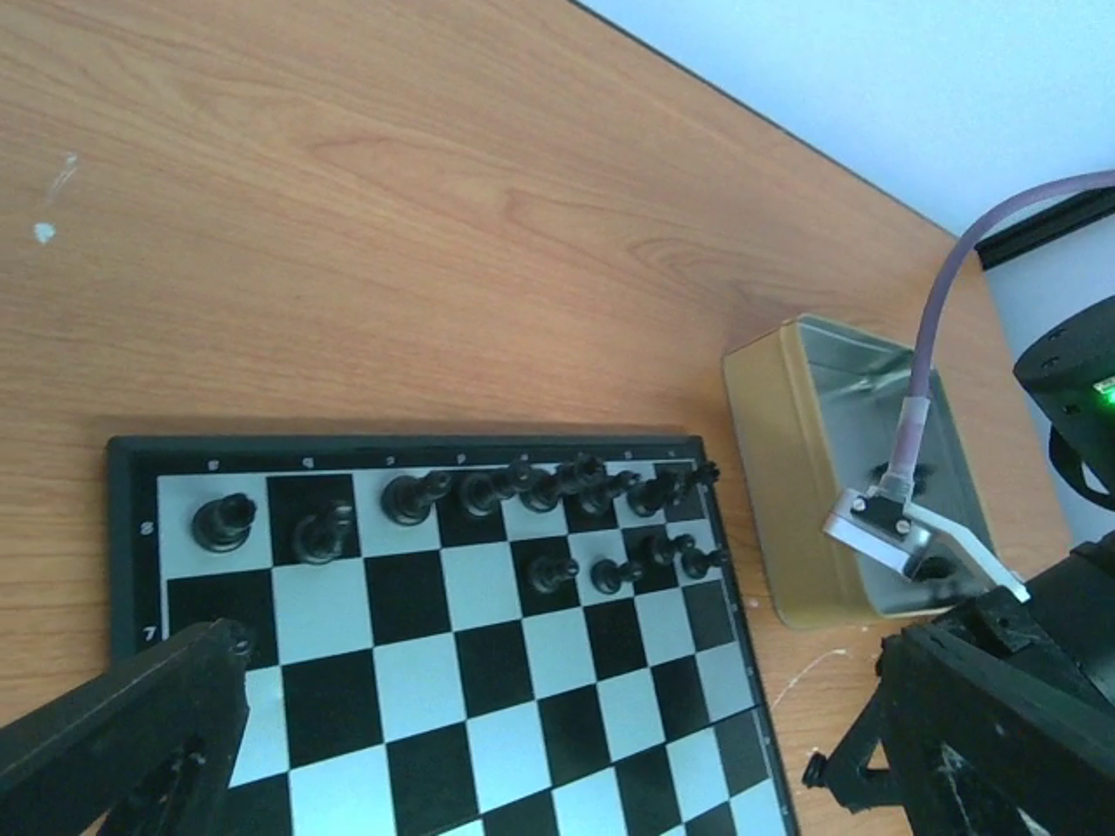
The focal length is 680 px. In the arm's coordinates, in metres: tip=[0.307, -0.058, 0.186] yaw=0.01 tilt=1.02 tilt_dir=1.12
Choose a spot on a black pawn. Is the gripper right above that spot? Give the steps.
Black pawn: pixel (408, 497)
Going straight down, the gripper lands at: (265, 706)
Gap right in the picture ≈ 0.035 m
Gap up in the picture ≈ 0.073 m
Picture right, in the arm's axes = (cos(yaw), sin(yaw)) = (cos(0.01), sin(0.01)) = (1.000, 0.010)
Picture up, in the arm's axes = (-sin(yaw), cos(yaw)) = (-0.010, 1.000)
Move = gap right * picture right + gap up * picture up = 0.035 * (1.000, 0.010) + 0.073 * (-0.010, 1.000) = (0.034, 0.073) m
New position = tip + move = (0.307, -0.058) + (0.034, 0.073) = (0.341, 0.015) m
Distance to move = sqrt(0.034^2 + 0.073^2) = 0.081 m
Lined up (within 0.02 m)? 0.081 >= 0.02, so no
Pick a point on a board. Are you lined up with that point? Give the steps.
Board: pixel (431, 695)
Going straight down, the gripper lands at: (265, 706)
Gap right in the picture ≈ 0.056 m
Gap up in the picture ≈ 0.005 m
Picture right, in the arm's axes = (cos(yaw), sin(yaw)) = (cos(0.01), sin(0.01)) = (1.000, 0.010)
Picture up, in the arm's axes = (-sin(yaw), cos(yaw)) = (-0.010, 1.000)
Move = gap right * picture right + gap up * picture up = 0.056 * (1.000, 0.010) + 0.005 * (-0.010, 1.000) = (0.056, 0.006) m
New position = tip + move = (0.307, -0.058) + (0.056, 0.006) = (0.363, -0.052) m
Distance to move = sqrt(0.056^2 + 0.006^2) = 0.056 m
Lined up (within 0.02 m)? 0.056 >= 0.02, so no
